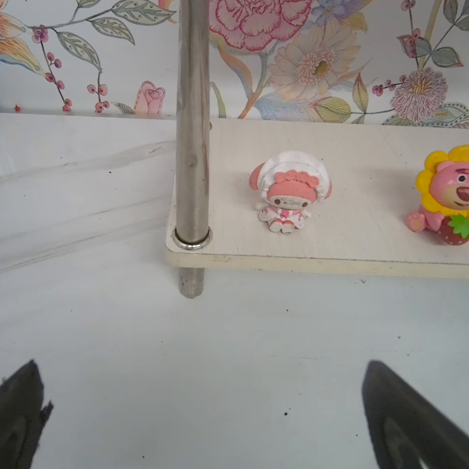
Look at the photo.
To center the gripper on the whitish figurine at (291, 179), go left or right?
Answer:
right
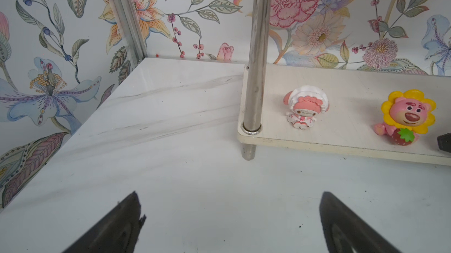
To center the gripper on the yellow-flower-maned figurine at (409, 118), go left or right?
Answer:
right
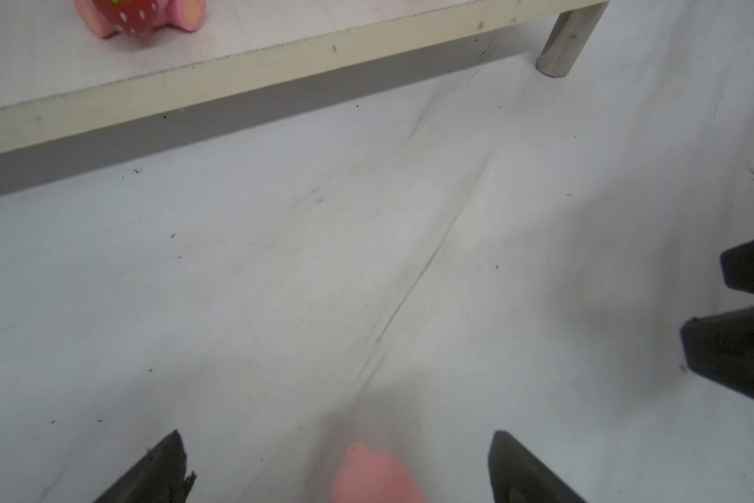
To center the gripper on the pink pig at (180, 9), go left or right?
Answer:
left
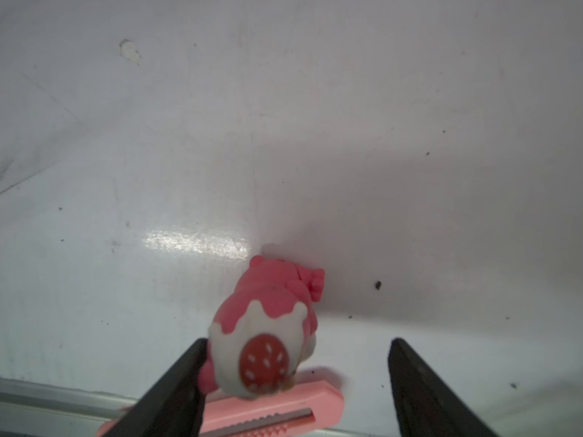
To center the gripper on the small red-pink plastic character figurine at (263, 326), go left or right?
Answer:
left
